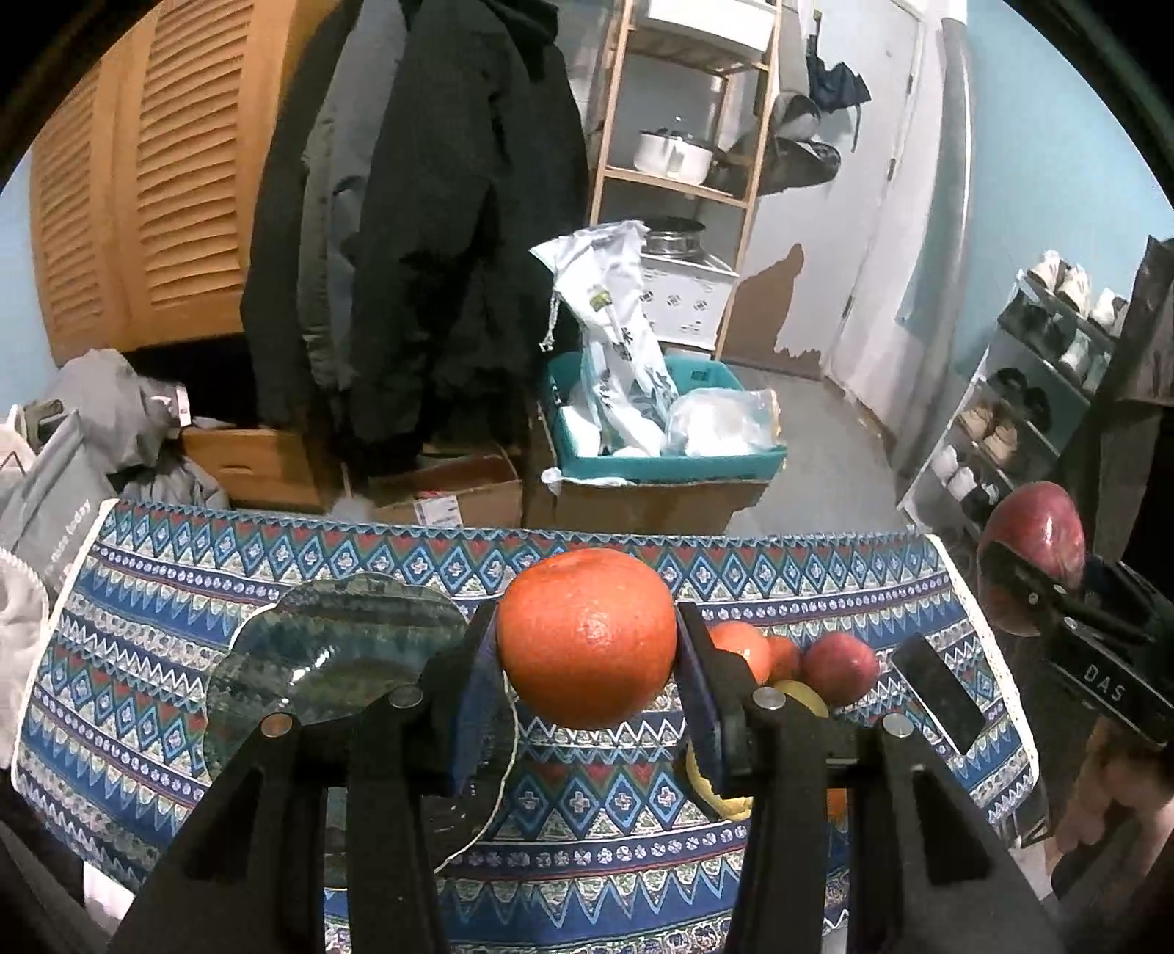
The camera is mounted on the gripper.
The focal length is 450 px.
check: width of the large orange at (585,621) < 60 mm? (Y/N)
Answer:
Y.
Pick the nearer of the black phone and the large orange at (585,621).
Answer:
The large orange.
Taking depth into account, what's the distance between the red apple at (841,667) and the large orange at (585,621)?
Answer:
337 mm.
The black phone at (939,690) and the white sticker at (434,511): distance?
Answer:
783 mm.
